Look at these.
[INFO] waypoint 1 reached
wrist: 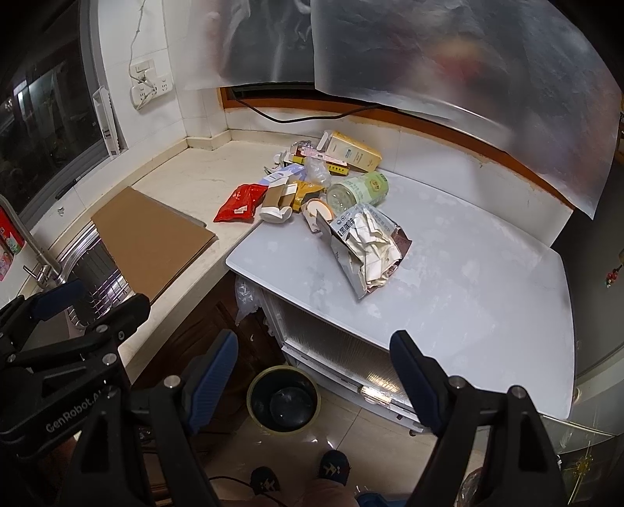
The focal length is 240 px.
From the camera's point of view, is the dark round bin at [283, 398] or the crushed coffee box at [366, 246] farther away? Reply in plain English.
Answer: The dark round bin sits farther back.
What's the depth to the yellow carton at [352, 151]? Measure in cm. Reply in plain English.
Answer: 45.7 cm, roughly.
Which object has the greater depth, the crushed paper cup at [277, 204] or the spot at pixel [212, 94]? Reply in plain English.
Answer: The more distant is the spot at pixel [212, 94].
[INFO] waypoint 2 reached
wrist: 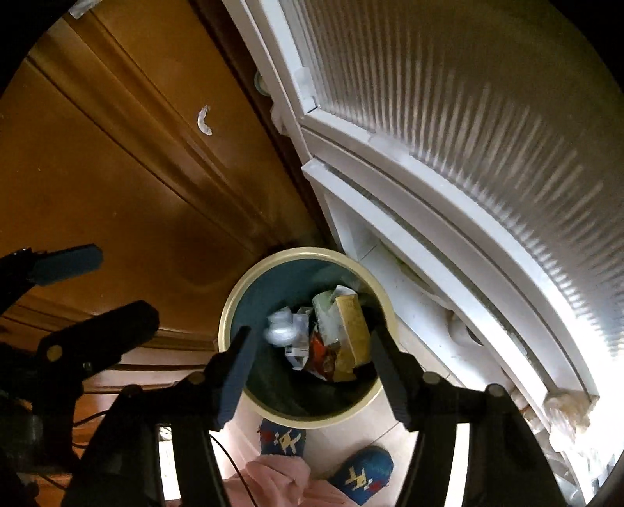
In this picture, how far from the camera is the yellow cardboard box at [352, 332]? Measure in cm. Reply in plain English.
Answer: Somewhere near 35.8 cm.
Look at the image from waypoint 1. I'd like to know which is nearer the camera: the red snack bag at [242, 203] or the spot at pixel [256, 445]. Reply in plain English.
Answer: The closer one is the red snack bag at [242, 203].
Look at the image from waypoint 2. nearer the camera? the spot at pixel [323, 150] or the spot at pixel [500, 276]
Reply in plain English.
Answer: The spot at pixel [500, 276].
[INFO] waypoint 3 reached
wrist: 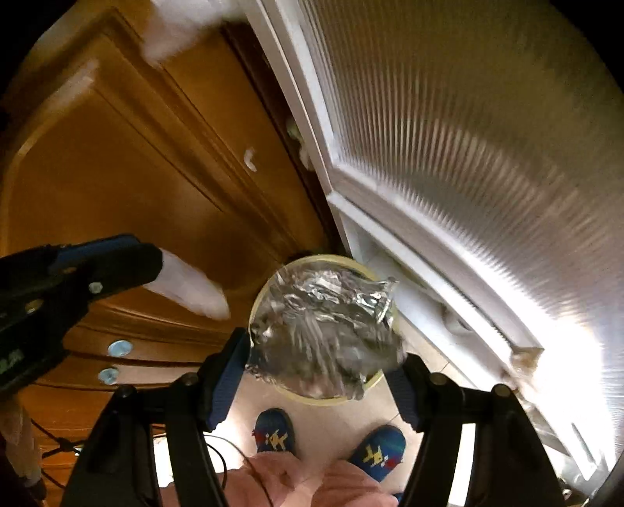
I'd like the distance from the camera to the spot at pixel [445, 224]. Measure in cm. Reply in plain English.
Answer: That's 14.9 cm.
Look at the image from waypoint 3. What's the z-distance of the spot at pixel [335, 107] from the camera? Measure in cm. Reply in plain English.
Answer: Somewhere near 13.9 cm.
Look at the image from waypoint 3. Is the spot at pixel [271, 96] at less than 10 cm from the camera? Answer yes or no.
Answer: no
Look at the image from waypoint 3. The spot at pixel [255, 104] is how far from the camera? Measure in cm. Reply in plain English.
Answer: Depth: 18.4 cm.
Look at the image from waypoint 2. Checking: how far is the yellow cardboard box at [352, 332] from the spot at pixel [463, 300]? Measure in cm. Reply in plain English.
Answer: I'd say 26.3 cm.
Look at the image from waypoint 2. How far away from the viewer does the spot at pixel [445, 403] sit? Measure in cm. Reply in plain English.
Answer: Maybe 6.1 cm.
